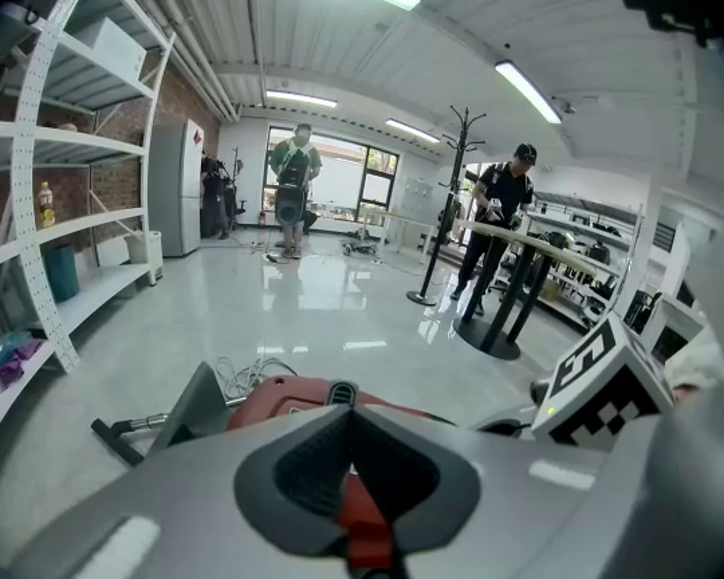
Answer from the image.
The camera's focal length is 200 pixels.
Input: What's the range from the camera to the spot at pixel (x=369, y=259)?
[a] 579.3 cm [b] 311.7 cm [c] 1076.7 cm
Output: b
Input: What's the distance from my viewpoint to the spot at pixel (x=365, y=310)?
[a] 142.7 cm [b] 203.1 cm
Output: a
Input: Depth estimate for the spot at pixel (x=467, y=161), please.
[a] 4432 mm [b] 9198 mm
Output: a
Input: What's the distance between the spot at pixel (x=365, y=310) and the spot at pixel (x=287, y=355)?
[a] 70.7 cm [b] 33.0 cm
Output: a
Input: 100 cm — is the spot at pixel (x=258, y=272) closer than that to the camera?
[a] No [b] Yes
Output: a
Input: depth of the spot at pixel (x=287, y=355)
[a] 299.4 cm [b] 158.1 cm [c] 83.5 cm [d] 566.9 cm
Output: c
